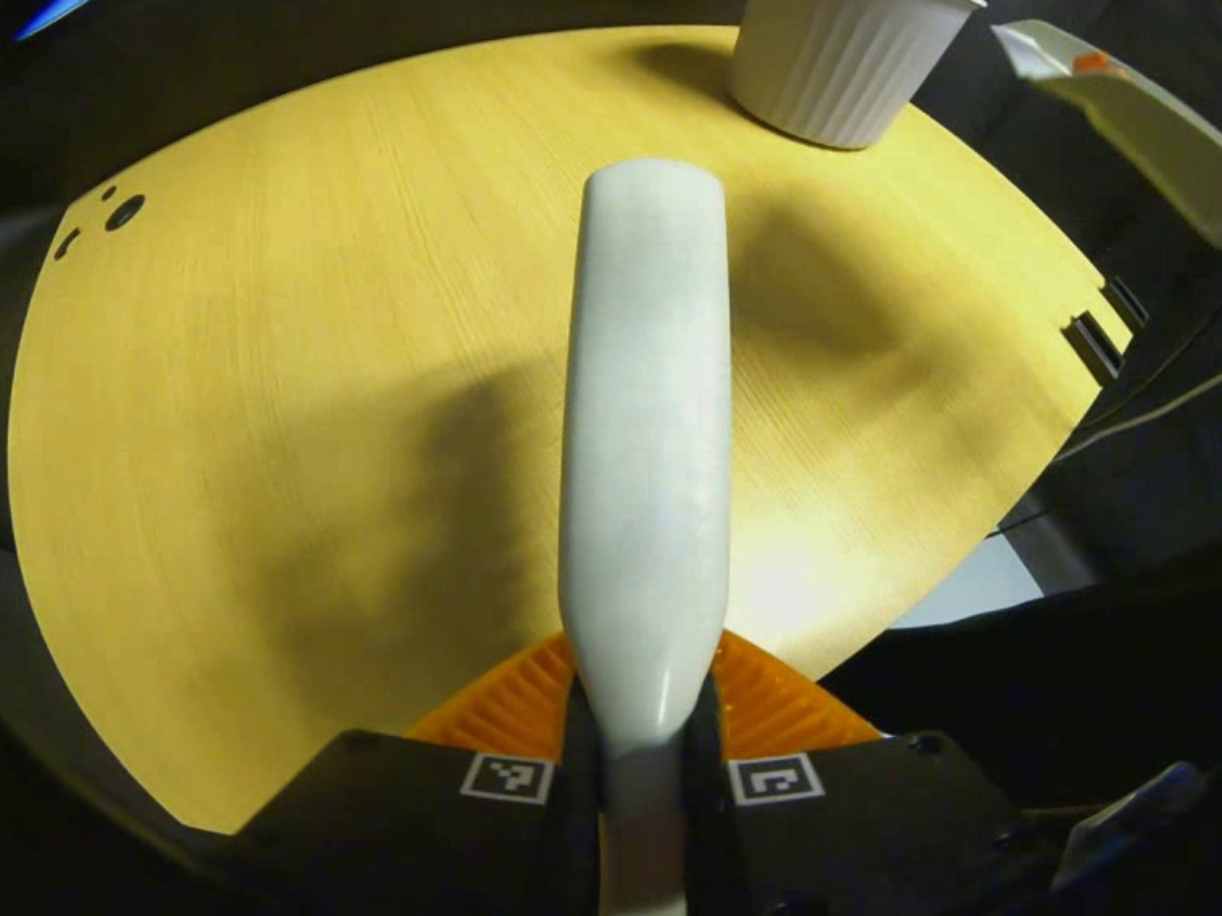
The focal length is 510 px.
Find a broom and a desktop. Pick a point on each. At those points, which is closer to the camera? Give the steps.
Broom: pixel (648, 453), depth ≈ 10.6 cm
Desktop: pixel (293, 453), depth ≈ 21.8 cm
Comparison: 10.6 < 21.8
Answer: broom
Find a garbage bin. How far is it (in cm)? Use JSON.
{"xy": [844, 37], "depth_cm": 29.1}
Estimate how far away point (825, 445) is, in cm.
26.7
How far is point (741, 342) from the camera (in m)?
0.290
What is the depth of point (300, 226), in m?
0.283
